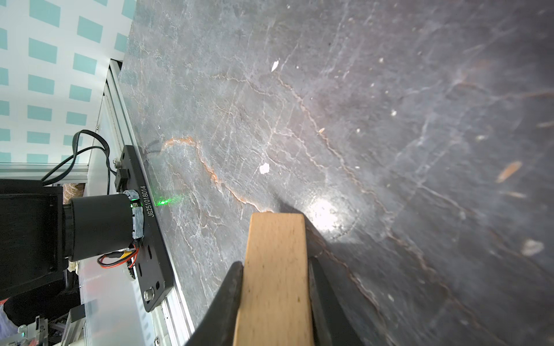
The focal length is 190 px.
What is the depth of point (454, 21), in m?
0.066
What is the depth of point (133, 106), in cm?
28.7
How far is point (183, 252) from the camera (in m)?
0.183
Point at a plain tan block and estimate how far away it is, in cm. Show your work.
Pixel: (274, 317)
Endpoints: (243, 279), (308, 279)
Span in pixels = 308 - 243 = 65 px
Physical span ≈ 2.6 cm
Distance from the camera = focal length * physical span / span in pixels = 190 * 2.6 / 65 = 7.6 cm
